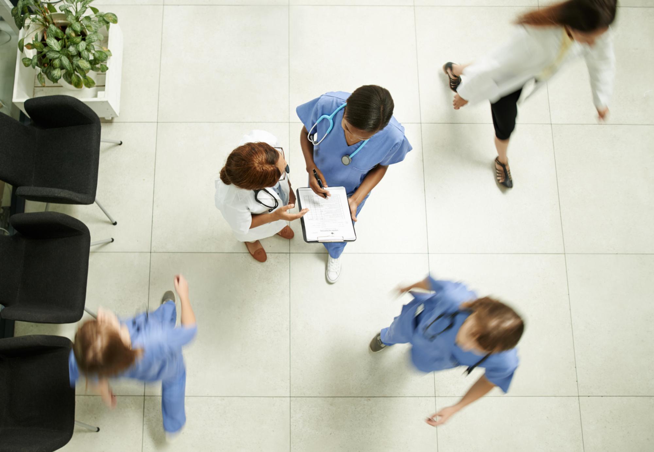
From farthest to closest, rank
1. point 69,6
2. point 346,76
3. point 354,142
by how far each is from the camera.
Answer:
point 346,76, point 69,6, point 354,142

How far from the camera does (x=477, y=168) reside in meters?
3.18

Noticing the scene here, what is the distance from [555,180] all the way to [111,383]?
10.4 feet

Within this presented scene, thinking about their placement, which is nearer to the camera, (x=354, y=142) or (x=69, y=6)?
(x=354, y=142)

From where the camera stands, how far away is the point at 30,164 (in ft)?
8.71

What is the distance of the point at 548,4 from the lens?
11.1 ft

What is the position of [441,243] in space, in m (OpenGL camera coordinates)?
(0.82, -0.13, -3.04)

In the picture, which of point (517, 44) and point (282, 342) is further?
point (282, 342)

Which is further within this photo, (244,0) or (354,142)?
(244,0)

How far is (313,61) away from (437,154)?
1.20m

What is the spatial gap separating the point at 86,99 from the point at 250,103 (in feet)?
3.67

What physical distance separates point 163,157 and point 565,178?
2990 millimetres

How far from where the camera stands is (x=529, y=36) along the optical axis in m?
2.22

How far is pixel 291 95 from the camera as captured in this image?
3.22m

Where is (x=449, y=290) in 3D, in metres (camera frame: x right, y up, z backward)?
(0.55, -0.29, -1.90)

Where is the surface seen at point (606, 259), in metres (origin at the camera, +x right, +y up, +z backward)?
(2.02, -0.24, -3.06)

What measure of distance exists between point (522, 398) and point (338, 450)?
1267 millimetres

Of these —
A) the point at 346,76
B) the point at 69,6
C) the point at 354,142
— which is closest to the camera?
the point at 354,142

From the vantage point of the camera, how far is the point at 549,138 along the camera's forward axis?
3242 mm

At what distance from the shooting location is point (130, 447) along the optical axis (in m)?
2.66

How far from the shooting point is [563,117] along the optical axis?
3.27 m

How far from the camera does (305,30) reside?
333 centimetres

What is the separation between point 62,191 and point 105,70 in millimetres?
931
